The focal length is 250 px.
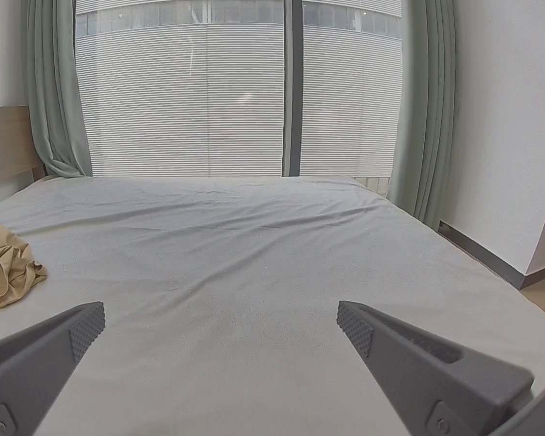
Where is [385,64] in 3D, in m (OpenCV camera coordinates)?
(0.770, -0.943, 1.399)

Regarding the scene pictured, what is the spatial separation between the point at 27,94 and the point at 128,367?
1.620m

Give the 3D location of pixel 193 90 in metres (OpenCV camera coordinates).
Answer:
(-0.463, -0.771, 1.346)

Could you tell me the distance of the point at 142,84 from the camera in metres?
1.256

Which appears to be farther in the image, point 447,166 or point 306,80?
point 447,166

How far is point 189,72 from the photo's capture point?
129.7 cm

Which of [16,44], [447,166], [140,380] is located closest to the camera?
[140,380]

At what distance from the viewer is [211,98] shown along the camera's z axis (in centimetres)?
138.7

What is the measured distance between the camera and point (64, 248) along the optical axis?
0.590 metres

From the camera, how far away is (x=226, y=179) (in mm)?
1398

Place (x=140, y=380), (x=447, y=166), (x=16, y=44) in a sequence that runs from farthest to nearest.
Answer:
(x=447, y=166) → (x=16, y=44) → (x=140, y=380)

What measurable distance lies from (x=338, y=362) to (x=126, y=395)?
33.6cm

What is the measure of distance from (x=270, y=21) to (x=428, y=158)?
1335mm

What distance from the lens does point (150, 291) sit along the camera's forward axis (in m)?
0.514

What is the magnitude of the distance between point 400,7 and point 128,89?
1.909 meters

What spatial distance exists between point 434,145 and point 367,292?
1.390 metres

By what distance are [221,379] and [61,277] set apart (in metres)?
0.471

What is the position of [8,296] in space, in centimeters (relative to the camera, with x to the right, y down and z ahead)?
(-57.0, 20.8, 36.3)

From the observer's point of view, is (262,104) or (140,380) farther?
(262,104)

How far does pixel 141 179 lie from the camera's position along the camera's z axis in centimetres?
130.8

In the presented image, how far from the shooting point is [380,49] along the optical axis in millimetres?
1358

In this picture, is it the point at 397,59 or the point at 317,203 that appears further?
the point at 397,59

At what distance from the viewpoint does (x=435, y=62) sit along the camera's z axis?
1.299 metres
